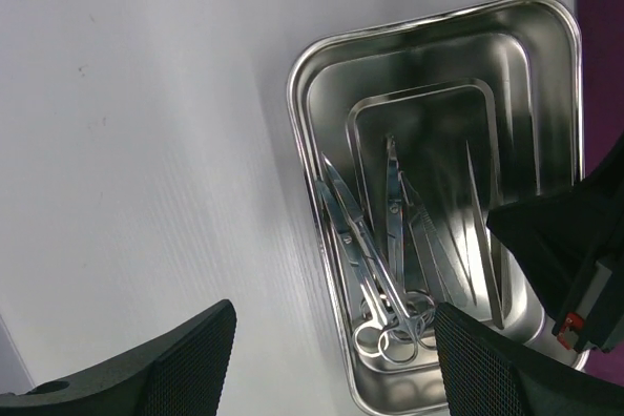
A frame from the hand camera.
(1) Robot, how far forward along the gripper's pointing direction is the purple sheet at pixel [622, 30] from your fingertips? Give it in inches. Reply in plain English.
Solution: Approximately 7.4 inches.
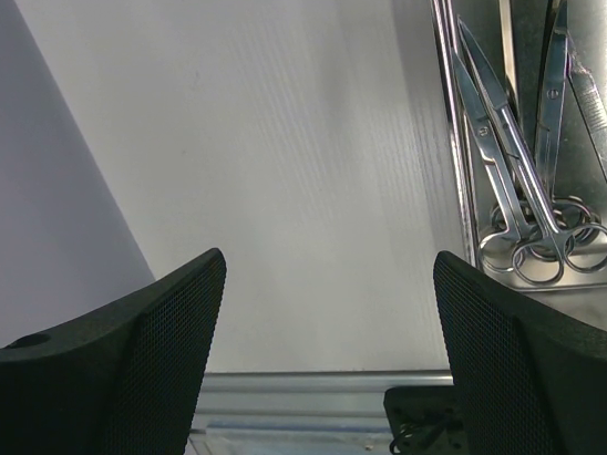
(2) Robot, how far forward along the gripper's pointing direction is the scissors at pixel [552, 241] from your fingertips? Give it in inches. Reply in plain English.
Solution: Approximately 2.4 inches.
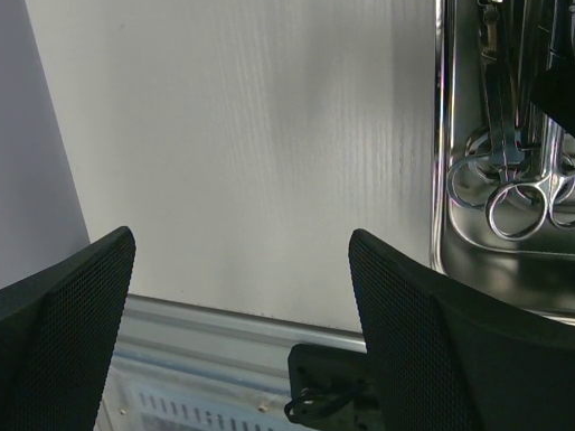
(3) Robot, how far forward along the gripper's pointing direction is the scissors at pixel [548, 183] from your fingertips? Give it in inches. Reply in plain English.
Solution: Approximately 1.9 inches.
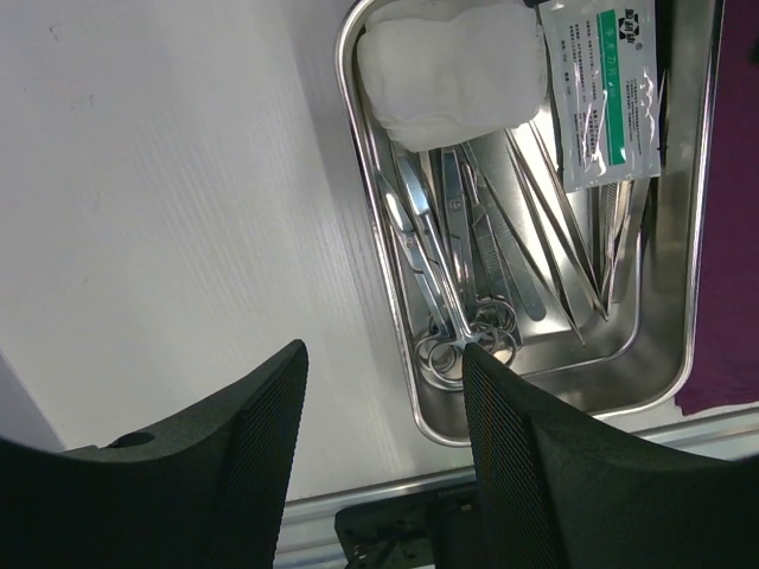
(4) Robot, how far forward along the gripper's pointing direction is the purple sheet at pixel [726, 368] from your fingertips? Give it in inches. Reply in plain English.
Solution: Approximately 3.1 inches.
